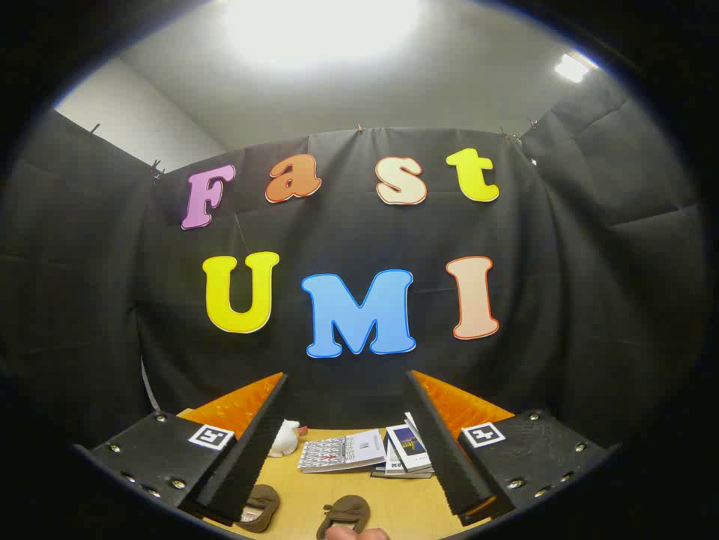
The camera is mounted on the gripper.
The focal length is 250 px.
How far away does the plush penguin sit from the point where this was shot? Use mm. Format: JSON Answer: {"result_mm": null}
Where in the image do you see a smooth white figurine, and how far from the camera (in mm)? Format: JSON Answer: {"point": [285, 439], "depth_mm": 526}
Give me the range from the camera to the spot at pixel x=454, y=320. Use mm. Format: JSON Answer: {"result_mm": 731}
